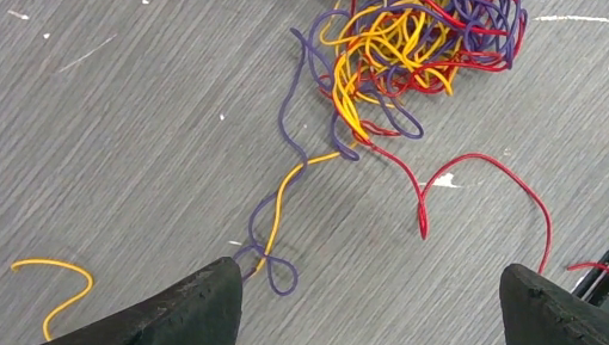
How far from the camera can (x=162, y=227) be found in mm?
299

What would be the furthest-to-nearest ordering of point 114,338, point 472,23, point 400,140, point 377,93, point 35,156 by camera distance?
point 35,156 → point 400,140 → point 377,93 → point 472,23 → point 114,338

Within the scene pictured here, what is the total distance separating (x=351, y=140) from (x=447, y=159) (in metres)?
0.054

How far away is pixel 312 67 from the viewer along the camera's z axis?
0.888 ft

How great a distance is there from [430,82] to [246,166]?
0.361 feet

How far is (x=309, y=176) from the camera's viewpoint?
290 millimetres

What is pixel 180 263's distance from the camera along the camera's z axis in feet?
0.978

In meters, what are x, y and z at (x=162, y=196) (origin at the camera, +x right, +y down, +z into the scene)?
(-0.077, 0.014, 0.298)

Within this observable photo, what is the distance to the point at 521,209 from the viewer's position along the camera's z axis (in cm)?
27.8

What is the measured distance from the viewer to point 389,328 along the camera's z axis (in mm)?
287

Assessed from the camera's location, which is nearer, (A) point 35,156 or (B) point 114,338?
(B) point 114,338

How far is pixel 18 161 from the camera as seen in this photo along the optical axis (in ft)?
1.004

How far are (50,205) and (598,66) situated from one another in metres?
0.315

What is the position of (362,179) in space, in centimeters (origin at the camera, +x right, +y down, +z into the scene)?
(3.3, 0.4, 28.7)

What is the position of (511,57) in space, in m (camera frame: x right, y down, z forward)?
(0.100, -0.055, 0.241)

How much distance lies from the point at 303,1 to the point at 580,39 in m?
0.155

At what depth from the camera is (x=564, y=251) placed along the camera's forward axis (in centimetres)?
27.6

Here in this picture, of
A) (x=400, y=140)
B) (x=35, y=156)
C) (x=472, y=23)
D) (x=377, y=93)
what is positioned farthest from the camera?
(x=35, y=156)

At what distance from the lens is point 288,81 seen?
0.290 metres

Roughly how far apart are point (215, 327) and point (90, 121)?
0.684 feet

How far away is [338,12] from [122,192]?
153mm

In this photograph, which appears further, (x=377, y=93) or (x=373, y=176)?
(x=373, y=176)

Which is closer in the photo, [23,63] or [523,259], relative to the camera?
[523,259]
